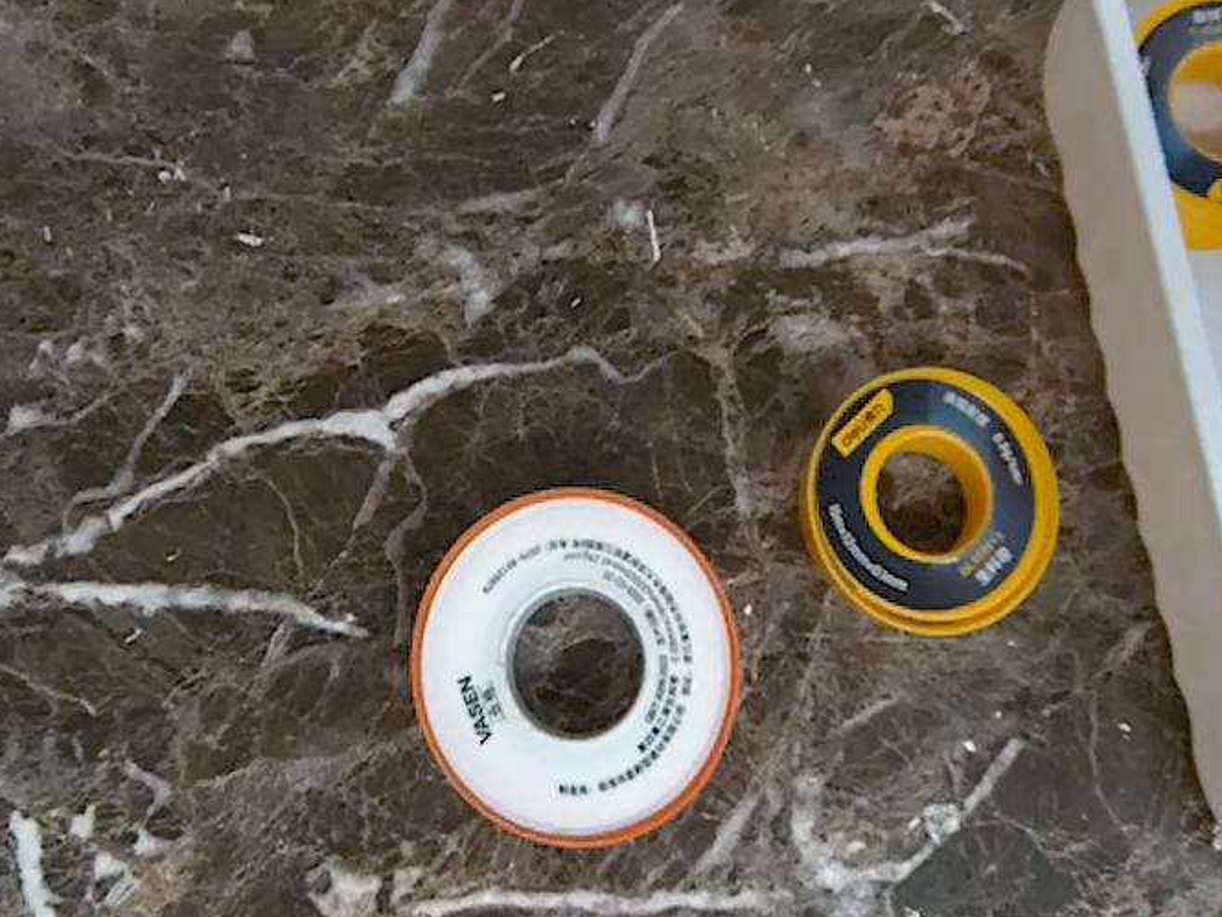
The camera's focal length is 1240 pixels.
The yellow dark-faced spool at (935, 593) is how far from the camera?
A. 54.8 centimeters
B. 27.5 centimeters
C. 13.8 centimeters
B
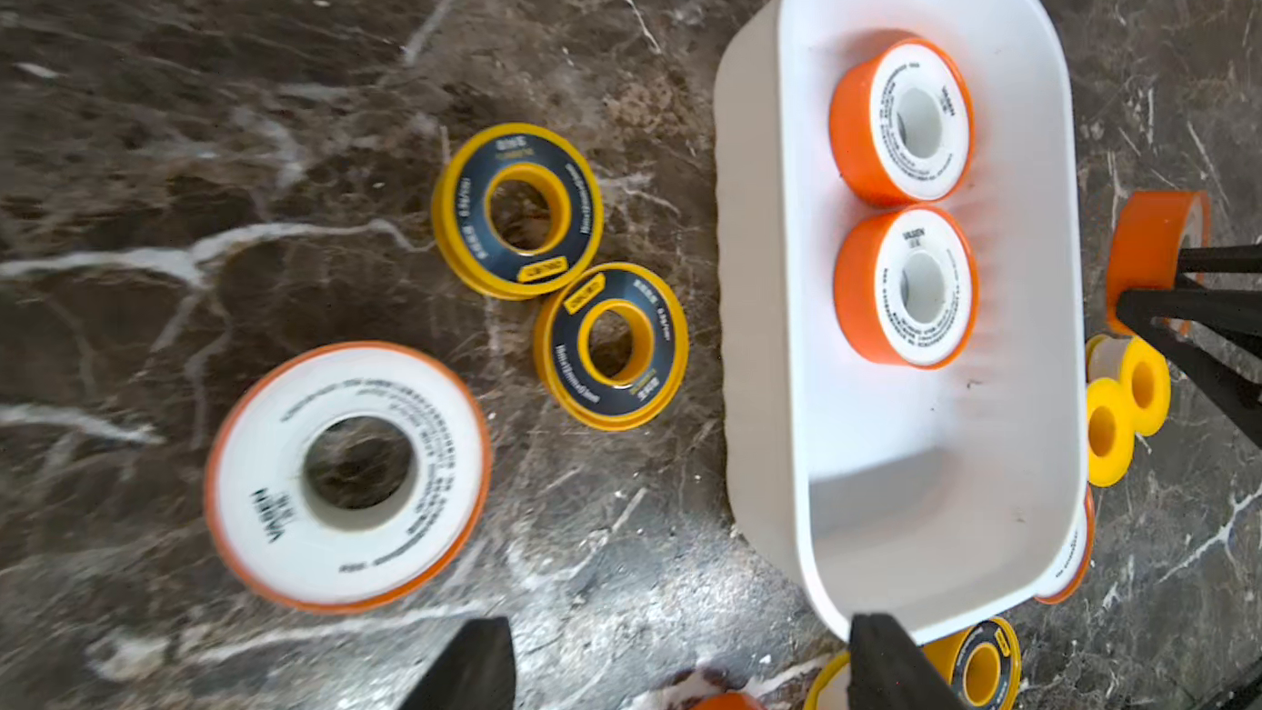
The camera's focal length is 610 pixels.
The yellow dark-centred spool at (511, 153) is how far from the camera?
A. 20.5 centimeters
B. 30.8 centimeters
A
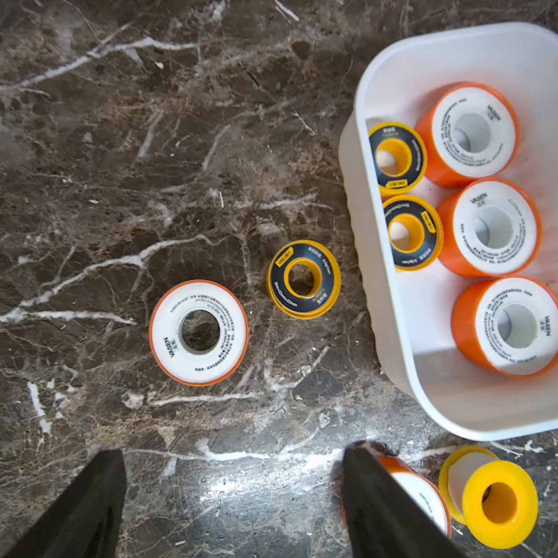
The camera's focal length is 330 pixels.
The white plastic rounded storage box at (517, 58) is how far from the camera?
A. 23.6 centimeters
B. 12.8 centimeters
A
